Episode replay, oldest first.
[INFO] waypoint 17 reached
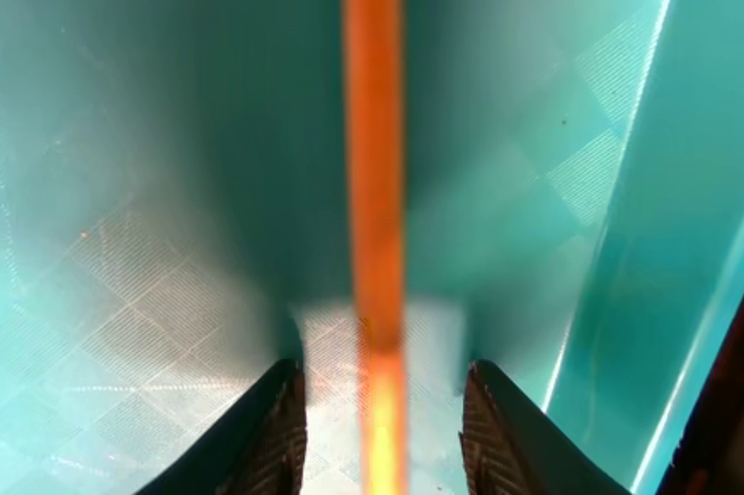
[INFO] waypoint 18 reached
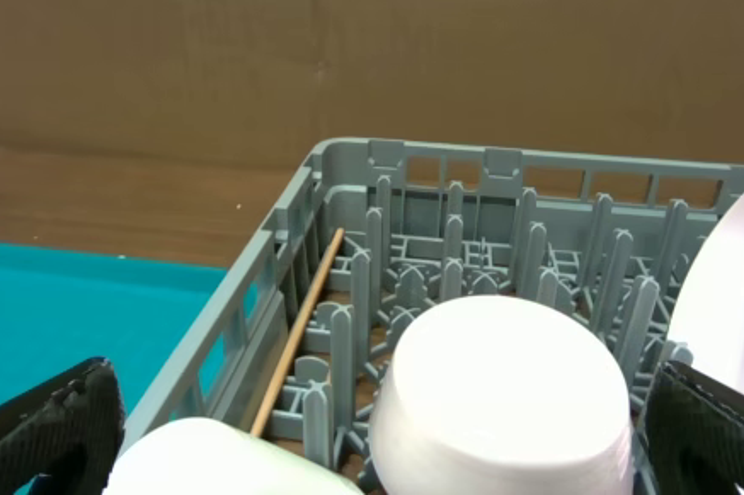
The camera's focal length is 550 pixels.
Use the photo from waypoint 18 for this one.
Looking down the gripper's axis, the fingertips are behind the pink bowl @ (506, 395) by 92 mm.
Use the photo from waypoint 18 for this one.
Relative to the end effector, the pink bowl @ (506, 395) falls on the right.
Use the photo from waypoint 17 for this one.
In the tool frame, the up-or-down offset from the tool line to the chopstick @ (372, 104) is 50 mm up.
